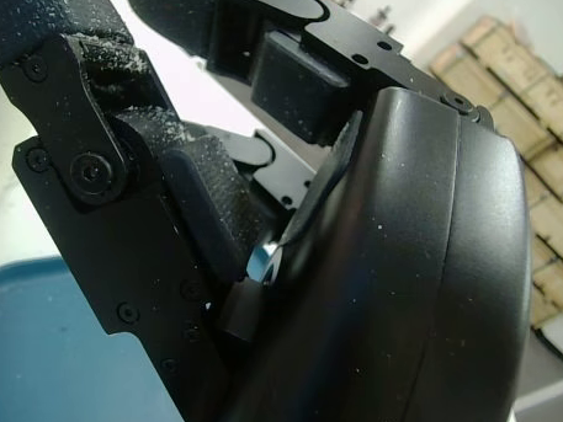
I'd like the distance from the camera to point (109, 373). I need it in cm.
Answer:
Approximately 22.7 cm.
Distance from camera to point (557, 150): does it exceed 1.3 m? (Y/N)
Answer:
Y
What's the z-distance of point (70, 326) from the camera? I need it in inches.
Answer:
It's roughly 8.9 in from the lens.
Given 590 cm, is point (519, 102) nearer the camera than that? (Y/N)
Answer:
Y
